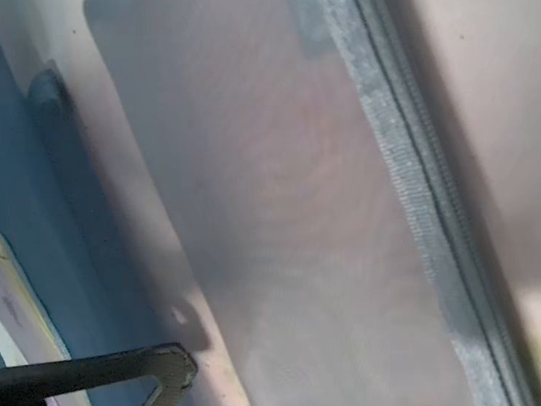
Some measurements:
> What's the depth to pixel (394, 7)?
Around 10.0 centimeters
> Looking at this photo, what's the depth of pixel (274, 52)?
Around 13.5 centimeters
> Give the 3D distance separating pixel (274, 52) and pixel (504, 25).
Around 6.6 centimeters
